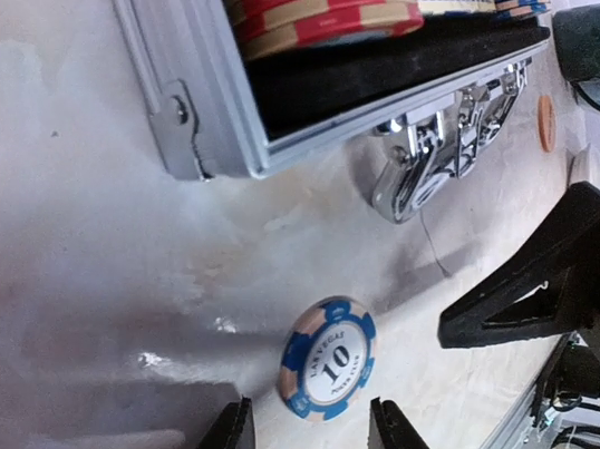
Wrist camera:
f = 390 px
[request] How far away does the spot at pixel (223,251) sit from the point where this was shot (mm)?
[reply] Estimated at 91 millimetres.
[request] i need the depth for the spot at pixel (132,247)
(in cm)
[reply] The camera is 7.6 centimetres from the spot at pixel (132,247).
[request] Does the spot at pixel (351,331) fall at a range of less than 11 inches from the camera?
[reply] yes
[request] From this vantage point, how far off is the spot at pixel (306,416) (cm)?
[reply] It's about 11.1 centimetres away.
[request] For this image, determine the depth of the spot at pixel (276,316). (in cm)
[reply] 10.3 centimetres.
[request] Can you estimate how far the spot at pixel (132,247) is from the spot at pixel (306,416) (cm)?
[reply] ~7.4 centimetres
